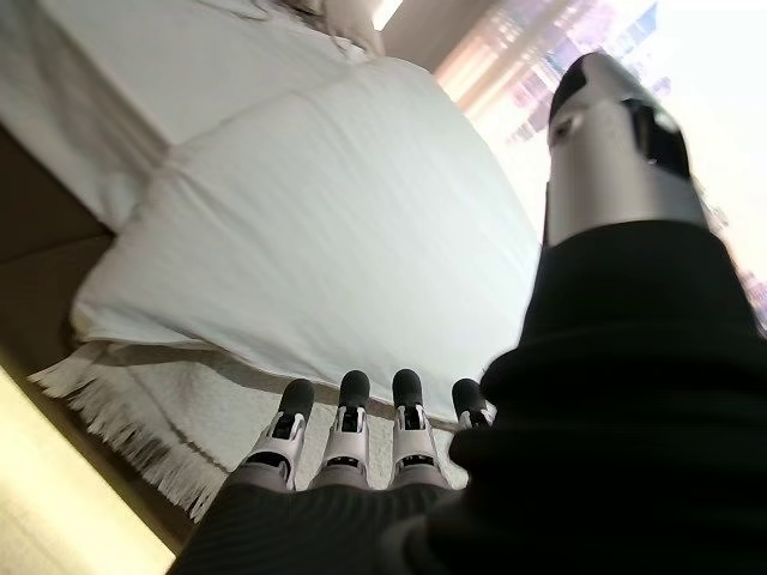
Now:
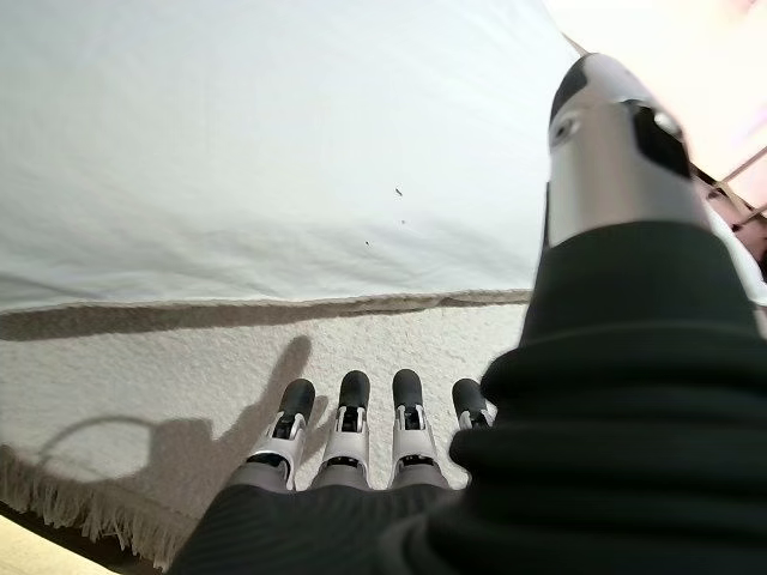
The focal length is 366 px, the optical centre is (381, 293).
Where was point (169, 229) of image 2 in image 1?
[384, 358]
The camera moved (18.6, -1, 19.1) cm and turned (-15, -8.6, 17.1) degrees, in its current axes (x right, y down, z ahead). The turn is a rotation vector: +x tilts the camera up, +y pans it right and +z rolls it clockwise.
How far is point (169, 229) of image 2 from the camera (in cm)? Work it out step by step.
Same point in image 1: (384, 358)
Lens distortion: small
Without the rotation = (384, 358) rotated by (15, 8.6, -17.1) degrees = (443, 251)
Shift in x = 443 - 169 = 274 px
Pixels from centre = 443 - 381 = 62 px
Depth = (focal length · move right - pixels from centre · move ahead) / shift = (366 · 18.6 - 62 · 19.1) / 274 = (6807.6 - 1184.2) / 274 = 5623.4 / 274 = 20.5 cm
